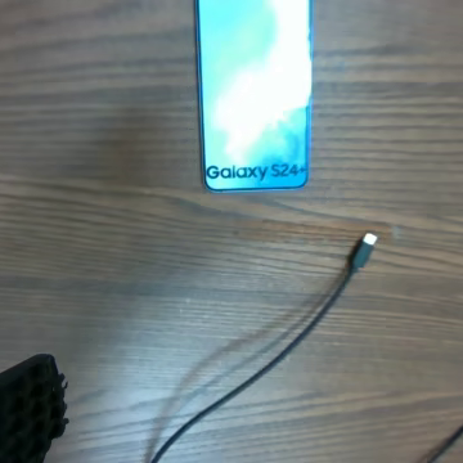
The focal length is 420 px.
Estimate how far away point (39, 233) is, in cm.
29.3
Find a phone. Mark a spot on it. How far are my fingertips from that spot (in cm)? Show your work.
Where the fingertips would meet: at (259, 380), depth ≈ 9.5 cm
Phone: at (252, 31), depth ≈ 26.8 cm
Ahead = object depth - fingertip depth = 26.8 - 9.5 = 17.3 cm
Right of the fingertips ≈ -0.6 cm
Down from the fingertips ≈ -16.3 cm
Total distance = sqrt(ahead^2 + right^2 + down^2) = sqrt(17.3^2 + (-0.6)^2 + (-16.3)^2) = 23.8 cm
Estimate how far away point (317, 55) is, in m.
0.288
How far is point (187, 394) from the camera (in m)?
0.344
